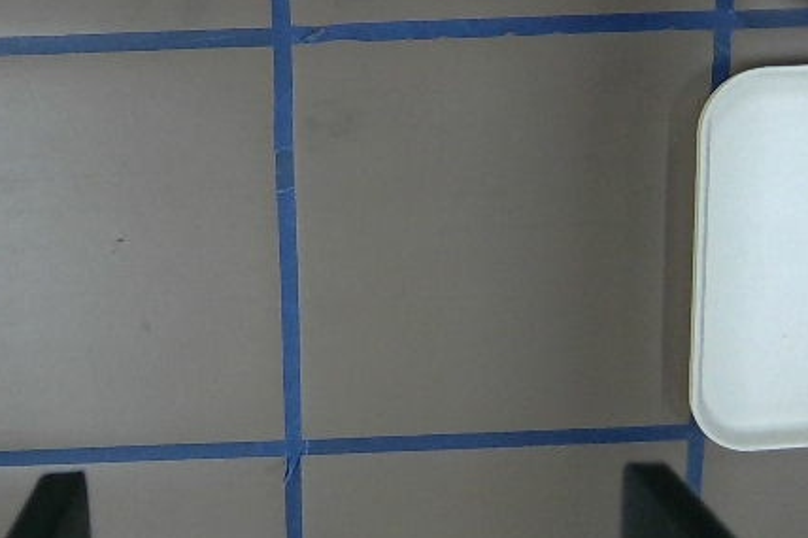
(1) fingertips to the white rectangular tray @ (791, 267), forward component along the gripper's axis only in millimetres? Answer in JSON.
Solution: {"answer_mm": 336}
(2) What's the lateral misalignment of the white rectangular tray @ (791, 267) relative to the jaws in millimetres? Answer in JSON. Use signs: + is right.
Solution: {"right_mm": 274}
